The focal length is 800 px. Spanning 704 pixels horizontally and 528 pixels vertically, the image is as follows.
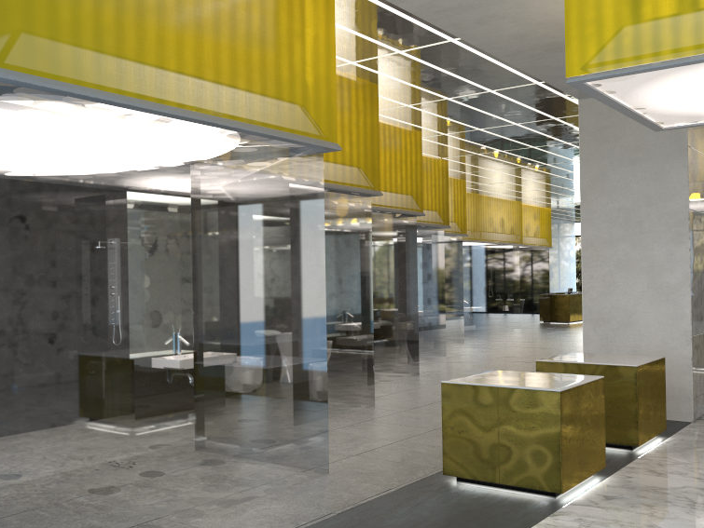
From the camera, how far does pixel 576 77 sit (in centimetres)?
799

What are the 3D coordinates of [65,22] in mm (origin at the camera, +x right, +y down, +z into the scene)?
(-2303, -1972, 6200)

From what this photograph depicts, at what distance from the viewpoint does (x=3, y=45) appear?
5.68 meters

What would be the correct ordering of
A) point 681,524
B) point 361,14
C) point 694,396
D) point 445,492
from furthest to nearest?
point 694,396 → point 361,14 → point 445,492 → point 681,524

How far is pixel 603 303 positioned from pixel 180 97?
9.40 m

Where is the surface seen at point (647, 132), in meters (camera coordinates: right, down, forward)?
(4.69, -2.13, 14.16)

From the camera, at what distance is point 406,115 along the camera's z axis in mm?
17895

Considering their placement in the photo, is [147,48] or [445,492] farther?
[445,492]

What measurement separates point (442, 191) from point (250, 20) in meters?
16.7

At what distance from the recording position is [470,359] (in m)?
23.8

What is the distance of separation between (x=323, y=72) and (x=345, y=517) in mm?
4994

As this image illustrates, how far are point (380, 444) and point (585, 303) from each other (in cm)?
513

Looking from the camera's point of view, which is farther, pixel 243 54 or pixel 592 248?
pixel 592 248

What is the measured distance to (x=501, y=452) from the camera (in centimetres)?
894

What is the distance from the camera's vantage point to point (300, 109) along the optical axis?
9.04m

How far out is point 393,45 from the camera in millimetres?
12580

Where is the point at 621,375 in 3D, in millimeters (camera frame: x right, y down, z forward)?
(3437, 1474, 11279)

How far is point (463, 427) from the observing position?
360 inches

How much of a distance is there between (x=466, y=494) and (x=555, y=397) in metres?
1.40

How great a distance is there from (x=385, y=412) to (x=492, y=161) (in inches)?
524

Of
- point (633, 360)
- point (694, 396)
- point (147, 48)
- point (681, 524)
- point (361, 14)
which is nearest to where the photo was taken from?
point (147, 48)

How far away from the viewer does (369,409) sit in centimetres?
1450

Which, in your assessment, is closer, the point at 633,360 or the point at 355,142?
the point at 633,360
